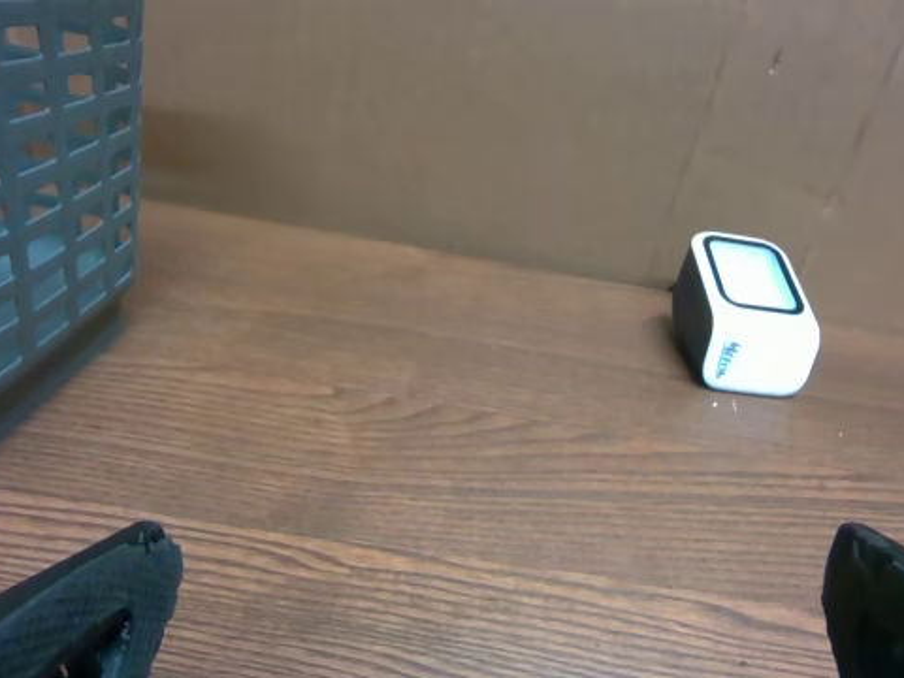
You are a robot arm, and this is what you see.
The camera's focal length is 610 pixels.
(1) What's the hand-relative offset to the basket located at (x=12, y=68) in inches?
Solution: 8.0 in to the left, 2.5 in up and 8.2 in forward.
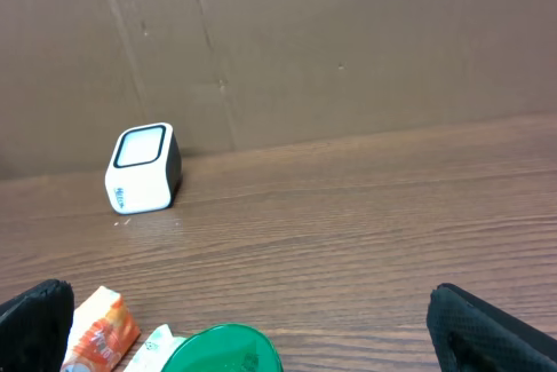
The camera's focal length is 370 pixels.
(2) What's the hand-relative offset to the orange packet in inches?
Solution: 4.6 in to the left, 6.6 in down and 5.4 in forward.
